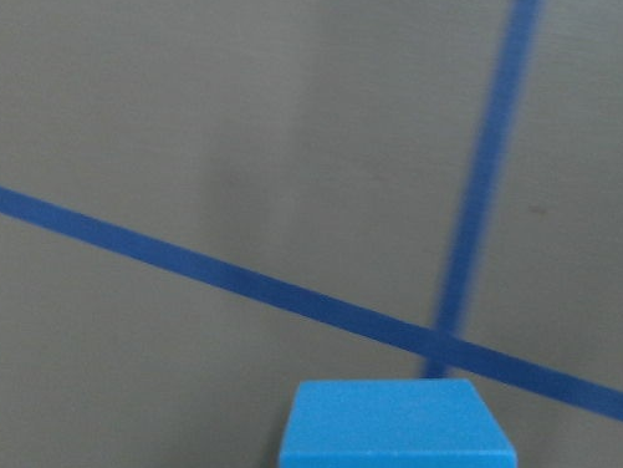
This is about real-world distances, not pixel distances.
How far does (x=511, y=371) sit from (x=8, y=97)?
21.7 centimetres

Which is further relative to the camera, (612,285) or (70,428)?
(70,428)

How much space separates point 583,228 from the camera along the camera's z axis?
196 millimetres

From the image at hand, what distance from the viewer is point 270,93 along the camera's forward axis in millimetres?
212

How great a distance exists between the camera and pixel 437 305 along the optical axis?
0.205 m

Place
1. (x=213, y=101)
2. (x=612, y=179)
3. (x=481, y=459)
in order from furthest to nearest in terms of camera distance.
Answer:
(x=213, y=101) → (x=612, y=179) → (x=481, y=459)

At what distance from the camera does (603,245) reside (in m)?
0.195

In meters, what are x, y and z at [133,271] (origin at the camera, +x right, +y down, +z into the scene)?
(-0.068, 0.014, 0.223)

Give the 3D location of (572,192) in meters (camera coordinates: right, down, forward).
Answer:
(0.091, -0.015, 0.196)

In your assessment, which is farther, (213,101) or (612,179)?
(213,101)

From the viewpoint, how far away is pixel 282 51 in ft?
0.690

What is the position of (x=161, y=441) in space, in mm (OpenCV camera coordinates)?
(-57, 79, 224)

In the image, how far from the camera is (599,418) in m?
0.198

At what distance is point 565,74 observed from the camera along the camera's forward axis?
0.195m

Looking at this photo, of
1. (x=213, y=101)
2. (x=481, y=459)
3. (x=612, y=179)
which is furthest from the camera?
(x=213, y=101)

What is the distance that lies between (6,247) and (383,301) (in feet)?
0.488

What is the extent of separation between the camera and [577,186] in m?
0.196

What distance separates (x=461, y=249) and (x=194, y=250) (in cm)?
9.9

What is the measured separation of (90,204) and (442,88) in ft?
0.459

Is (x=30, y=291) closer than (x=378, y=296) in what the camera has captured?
No

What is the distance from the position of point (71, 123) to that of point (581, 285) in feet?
0.651

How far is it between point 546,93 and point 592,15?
0.103 ft

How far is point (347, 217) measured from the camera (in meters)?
0.209
